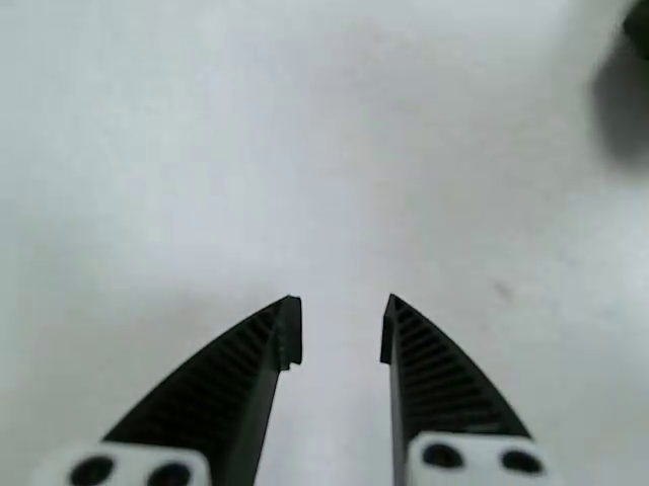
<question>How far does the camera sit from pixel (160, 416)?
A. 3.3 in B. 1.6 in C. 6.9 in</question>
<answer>A</answer>
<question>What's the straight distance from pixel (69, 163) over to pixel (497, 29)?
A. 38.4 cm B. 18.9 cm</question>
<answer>B</answer>
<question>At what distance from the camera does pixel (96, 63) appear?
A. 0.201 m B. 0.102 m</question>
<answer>A</answer>
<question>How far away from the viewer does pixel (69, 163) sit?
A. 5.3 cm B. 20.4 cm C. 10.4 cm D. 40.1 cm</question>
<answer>B</answer>
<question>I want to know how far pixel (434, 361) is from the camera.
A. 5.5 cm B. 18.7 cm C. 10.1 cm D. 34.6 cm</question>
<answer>C</answer>
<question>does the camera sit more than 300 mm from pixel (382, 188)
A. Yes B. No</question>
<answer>B</answer>
